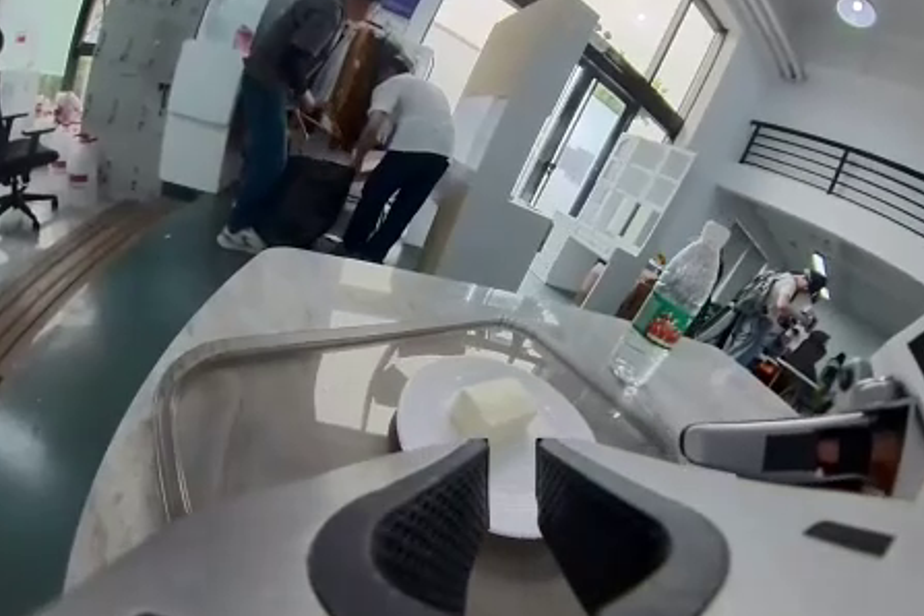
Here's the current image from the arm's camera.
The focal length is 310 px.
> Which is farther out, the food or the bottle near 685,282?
the bottle
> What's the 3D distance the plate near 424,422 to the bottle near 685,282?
0.327 meters
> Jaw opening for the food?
0.058 meters
